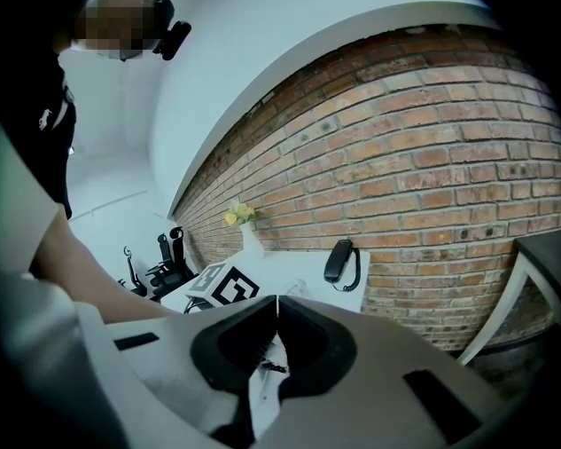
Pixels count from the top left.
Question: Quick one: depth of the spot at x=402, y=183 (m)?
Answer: 0.295 m

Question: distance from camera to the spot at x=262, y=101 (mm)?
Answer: 449 mm

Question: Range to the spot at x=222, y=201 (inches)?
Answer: 34.7 in

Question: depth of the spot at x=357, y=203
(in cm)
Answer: 39.7 cm

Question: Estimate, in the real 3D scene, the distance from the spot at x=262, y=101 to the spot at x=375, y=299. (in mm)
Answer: 958 mm

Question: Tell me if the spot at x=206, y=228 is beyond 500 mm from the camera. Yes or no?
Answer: yes

